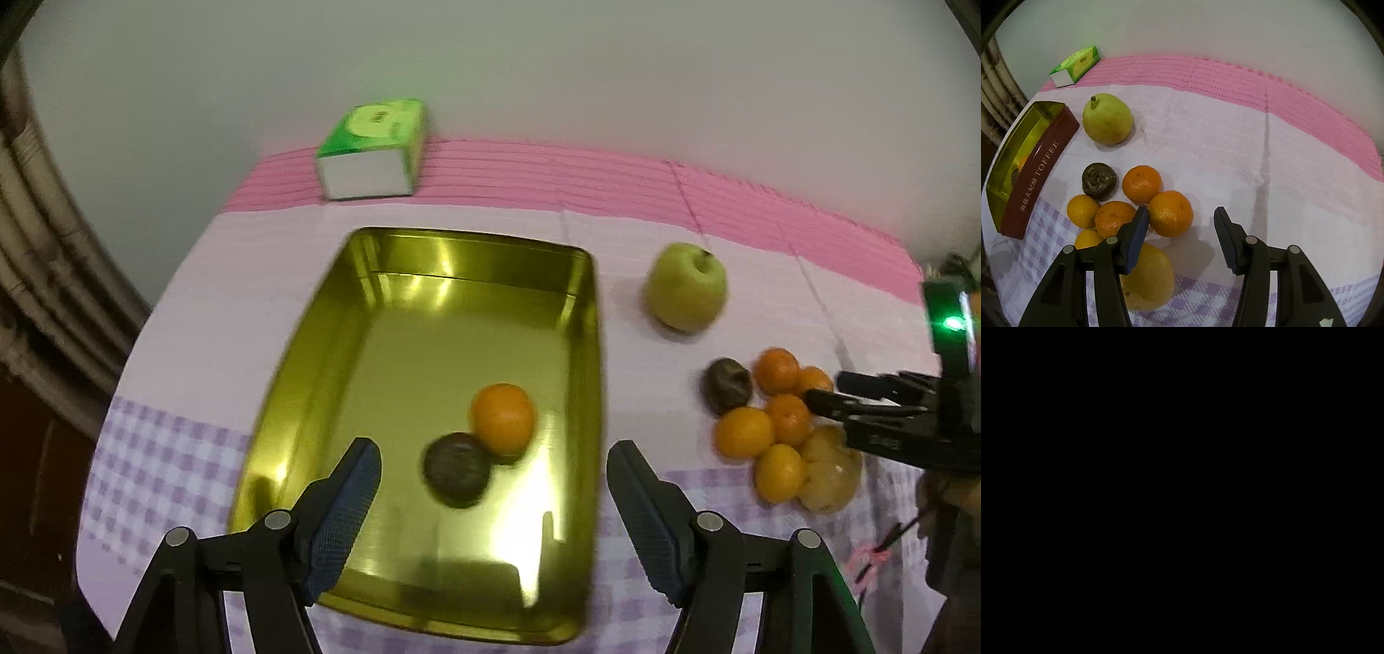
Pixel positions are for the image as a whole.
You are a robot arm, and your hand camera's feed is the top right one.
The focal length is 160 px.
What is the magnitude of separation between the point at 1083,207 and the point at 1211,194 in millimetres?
131

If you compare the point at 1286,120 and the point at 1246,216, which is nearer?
the point at 1246,216

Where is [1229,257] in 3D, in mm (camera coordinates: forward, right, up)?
(74, 26, -48)

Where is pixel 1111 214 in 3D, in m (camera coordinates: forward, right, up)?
(0.121, -0.060, -0.038)

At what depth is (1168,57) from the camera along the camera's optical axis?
29.3cm

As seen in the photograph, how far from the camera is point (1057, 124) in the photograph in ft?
0.551

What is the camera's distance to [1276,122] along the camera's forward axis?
203mm

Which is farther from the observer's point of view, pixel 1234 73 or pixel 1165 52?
pixel 1165 52

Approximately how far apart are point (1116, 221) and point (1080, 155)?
0.128m

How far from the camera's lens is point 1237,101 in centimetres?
22.4

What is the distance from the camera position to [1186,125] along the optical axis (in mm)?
200

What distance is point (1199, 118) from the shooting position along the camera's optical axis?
206mm

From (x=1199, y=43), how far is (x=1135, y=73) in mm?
157

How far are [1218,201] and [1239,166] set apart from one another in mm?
51

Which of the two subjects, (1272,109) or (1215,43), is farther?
(1215,43)

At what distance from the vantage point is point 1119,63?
0.305m

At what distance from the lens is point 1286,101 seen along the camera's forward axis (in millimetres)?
228
